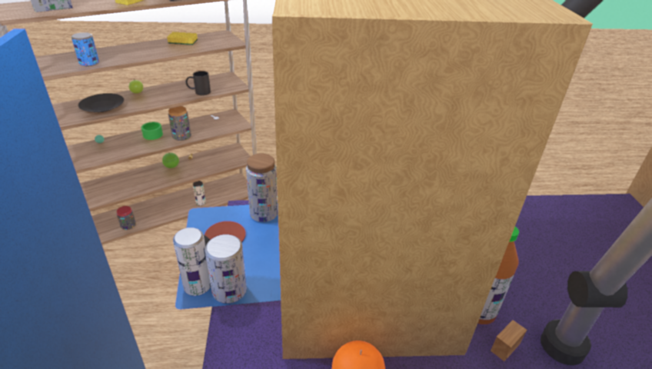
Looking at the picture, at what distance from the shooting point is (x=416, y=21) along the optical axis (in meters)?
0.436

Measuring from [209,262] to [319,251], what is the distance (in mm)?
269

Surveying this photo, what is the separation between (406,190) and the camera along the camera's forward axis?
0.559 metres

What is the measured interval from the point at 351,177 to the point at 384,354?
0.383 m

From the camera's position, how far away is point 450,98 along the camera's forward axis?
487 millimetres

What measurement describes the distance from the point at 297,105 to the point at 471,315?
45.9 cm

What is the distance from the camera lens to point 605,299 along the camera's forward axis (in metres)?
0.683

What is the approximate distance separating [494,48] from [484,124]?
0.088 m

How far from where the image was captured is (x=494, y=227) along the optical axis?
23.82 inches

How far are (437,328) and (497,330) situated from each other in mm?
165

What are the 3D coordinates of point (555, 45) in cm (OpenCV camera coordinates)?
(23.4, -14.1, 45.7)

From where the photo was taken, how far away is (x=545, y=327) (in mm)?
798

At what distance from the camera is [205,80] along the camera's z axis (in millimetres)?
2015

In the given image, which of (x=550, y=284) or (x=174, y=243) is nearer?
(x=174, y=243)

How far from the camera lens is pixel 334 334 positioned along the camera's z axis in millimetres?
729

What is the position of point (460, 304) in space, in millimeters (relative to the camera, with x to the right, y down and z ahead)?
(210, 186, 698)

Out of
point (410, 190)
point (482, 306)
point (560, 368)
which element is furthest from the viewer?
point (560, 368)

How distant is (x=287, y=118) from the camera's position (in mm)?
491

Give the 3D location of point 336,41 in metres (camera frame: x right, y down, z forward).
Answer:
(0.010, -0.141, 0.444)

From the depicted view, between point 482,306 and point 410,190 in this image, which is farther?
point 482,306

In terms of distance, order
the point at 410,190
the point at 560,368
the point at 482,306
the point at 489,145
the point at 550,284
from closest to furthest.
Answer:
the point at 489,145 → the point at 410,190 → the point at 482,306 → the point at 560,368 → the point at 550,284

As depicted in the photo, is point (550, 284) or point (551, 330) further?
point (550, 284)

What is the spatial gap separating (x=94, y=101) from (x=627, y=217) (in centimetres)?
199.0
